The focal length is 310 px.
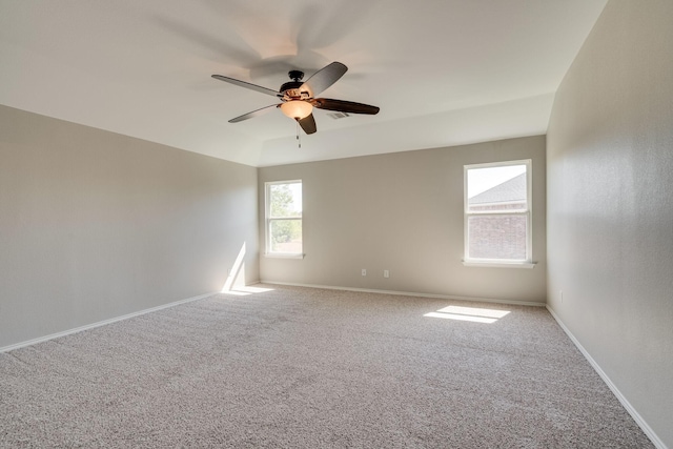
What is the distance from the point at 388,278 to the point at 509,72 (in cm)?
344

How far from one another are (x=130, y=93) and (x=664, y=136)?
14.8 ft

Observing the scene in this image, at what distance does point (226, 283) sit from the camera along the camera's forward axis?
18.8 feet

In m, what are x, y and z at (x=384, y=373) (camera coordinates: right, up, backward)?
(0.38, -1.20, -2.52)

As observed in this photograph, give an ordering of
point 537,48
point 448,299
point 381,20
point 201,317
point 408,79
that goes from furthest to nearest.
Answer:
1. point 448,299
2. point 201,317
3. point 408,79
4. point 537,48
5. point 381,20

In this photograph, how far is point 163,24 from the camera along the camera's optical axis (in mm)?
2350

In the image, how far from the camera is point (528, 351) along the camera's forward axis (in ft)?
9.56

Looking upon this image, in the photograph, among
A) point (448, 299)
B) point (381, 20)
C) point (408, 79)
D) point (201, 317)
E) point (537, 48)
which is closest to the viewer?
point (381, 20)

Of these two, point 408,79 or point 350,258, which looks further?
point 350,258

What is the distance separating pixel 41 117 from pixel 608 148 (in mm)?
5177

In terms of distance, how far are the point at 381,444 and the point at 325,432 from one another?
0.32 metres

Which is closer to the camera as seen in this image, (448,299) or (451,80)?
(451,80)

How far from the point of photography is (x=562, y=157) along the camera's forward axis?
11.3 feet

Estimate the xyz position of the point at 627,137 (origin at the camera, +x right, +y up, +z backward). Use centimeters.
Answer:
(178, 54, -192)

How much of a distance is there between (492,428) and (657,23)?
2.34 m

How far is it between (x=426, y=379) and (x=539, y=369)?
0.98m

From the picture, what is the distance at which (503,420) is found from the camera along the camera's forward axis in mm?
1903

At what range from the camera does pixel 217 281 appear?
554 cm

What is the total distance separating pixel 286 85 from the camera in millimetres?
2824

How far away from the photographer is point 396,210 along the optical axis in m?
5.32

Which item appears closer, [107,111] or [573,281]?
[573,281]

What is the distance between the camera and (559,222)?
11.7 feet
